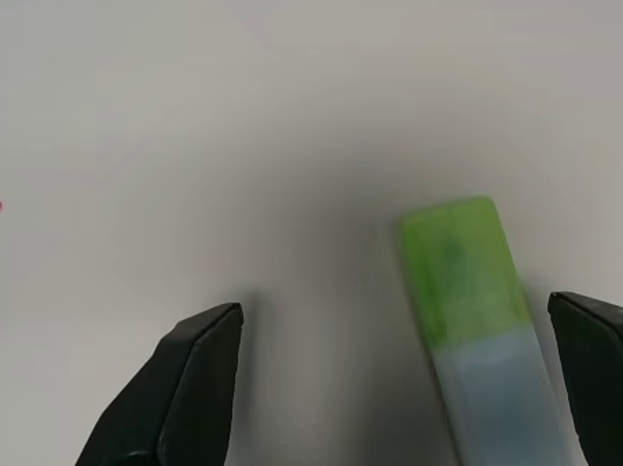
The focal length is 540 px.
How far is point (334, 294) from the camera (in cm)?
14.9
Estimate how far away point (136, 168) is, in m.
0.154
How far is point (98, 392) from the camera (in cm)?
14.3
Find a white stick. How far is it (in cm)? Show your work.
Pixel: (486, 351)
Opposite edges: (437, 382), (541, 351)
Span in the image = sqrt((541 - 437)**2 + (382 - 351)**2) = 109 px
Real span ~ 2.8 cm
Depth = focal length * real span / span in the image = 540 * 2.8 / 109 = 13.9 cm
